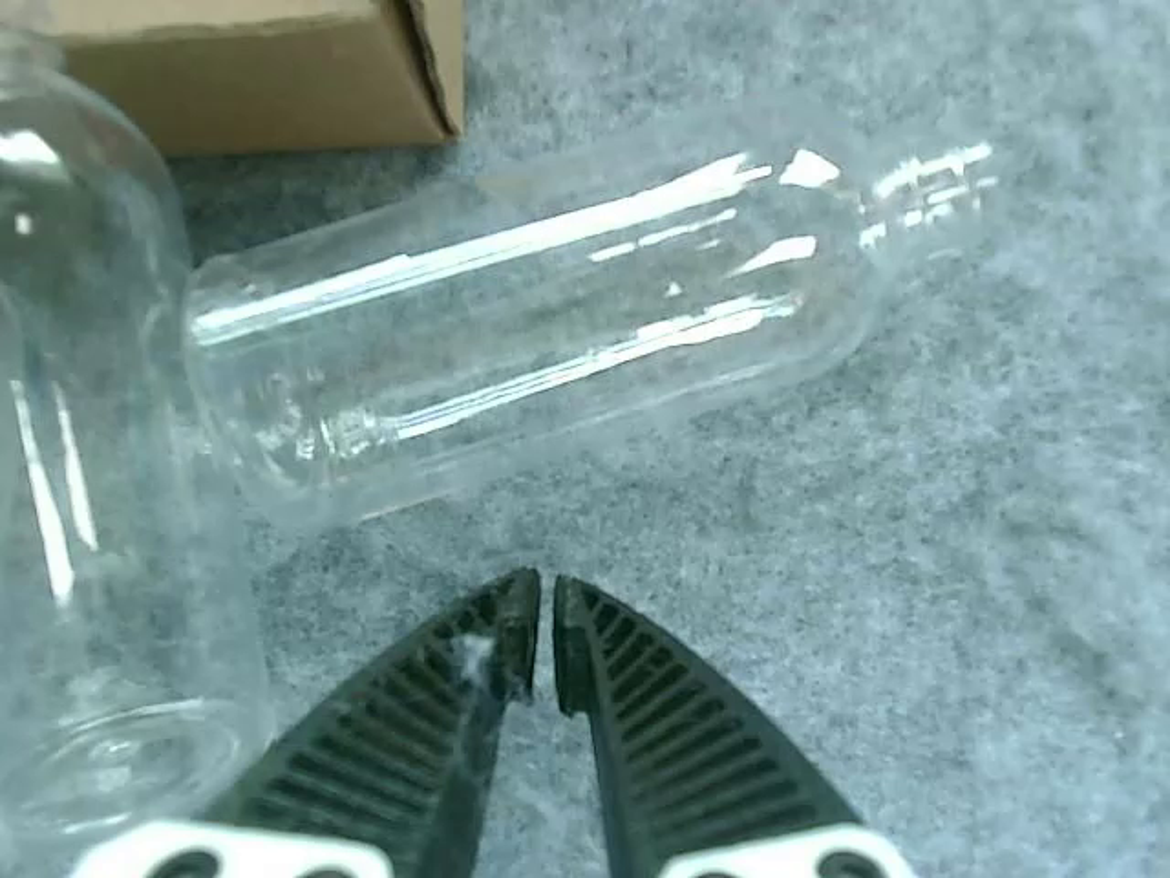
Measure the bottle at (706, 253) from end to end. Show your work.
Physical span: about 14.2 cm
Opposite edges: (208, 413), (993, 162)
Span in the image = sqrt((993 - 208)^2 + (413 - 162)^2) = 824 px
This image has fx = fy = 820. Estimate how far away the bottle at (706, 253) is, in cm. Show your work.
Distance from the camera = focal length * physical span / span in the image = 820 * 14.2 / 824 = 14.1 cm
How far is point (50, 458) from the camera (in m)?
0.14
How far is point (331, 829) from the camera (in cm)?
7.9
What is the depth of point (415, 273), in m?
0.14
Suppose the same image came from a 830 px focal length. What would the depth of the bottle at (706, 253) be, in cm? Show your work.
Distance from the camera = focal length * physical span / span in the image = 830 * 14.2 / 824 = 14.3 cm
